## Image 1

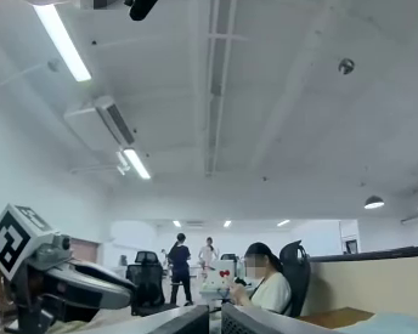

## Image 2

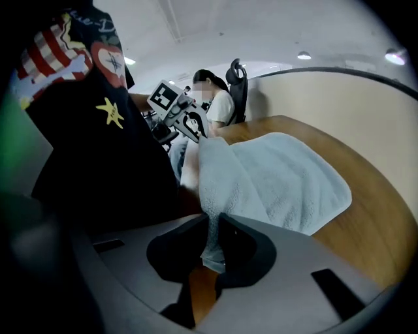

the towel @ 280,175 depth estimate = 19 cm
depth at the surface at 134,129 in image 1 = 328 cm
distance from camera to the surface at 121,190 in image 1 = 471 cm
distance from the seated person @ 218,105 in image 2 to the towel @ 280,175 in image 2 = 66 cm
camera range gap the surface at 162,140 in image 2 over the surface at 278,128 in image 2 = 142 cm
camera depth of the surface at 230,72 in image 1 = 256 cm
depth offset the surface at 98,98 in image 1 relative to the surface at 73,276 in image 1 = 225 cm
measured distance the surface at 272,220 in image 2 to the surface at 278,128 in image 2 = 40 cm
